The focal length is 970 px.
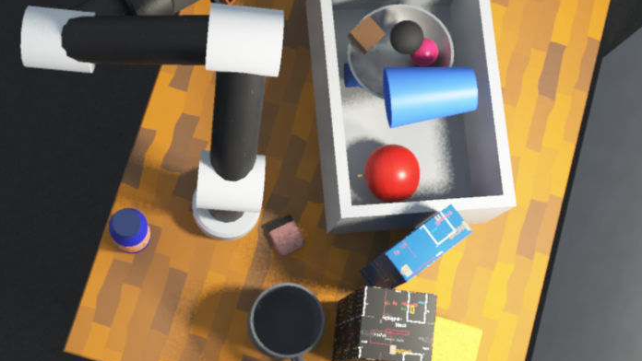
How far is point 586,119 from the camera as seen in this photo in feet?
6.733

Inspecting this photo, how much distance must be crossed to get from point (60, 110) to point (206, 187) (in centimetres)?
102.4

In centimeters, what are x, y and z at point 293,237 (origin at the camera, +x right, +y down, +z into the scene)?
(-3.3, 6.8, 116.4)

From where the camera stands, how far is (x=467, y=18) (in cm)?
119.1

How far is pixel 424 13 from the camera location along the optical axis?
1.169 metres

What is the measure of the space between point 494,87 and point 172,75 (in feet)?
1.291

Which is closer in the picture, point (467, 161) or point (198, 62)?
point (198, 62)

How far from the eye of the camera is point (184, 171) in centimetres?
117.5

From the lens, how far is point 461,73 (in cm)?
108.6

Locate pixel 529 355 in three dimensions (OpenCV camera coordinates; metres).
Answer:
(0.416, 0.352, 1.932)

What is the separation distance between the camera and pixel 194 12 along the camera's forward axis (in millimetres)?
1219

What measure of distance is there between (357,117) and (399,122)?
0.444 feet

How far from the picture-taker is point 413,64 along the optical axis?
1177mm

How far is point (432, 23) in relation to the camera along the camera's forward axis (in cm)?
117.1

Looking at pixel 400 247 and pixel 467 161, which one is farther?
pixel 467 161

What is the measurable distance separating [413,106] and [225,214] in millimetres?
241
